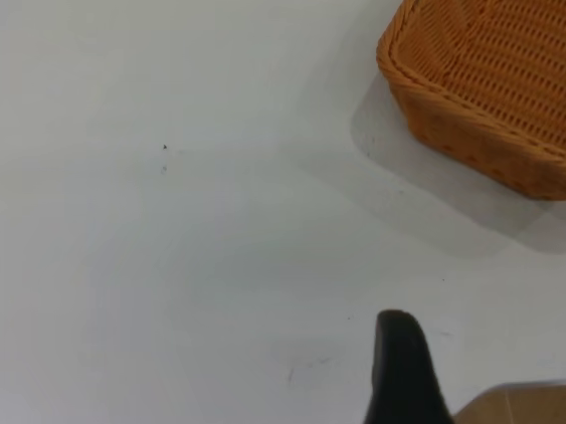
6 centimetres: is the spot at pixel (399, 331) farther than that from the camera?
yes
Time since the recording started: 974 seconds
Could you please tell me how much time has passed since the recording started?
974 seconds
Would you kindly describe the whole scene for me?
A pale, mostly bare surface with a few small dark marks fills most of the view. Part of a brown woven basket is at the top right, and a blurry black shape, probably part of the gripper, reaches in from the bottom. A brown area is also visible in the bottom right corner.
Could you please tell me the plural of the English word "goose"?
Geese
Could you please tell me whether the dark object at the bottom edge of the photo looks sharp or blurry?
It looks blurry and out of focus.
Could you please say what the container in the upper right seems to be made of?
It seems to be made of a woven, wicker-like material.
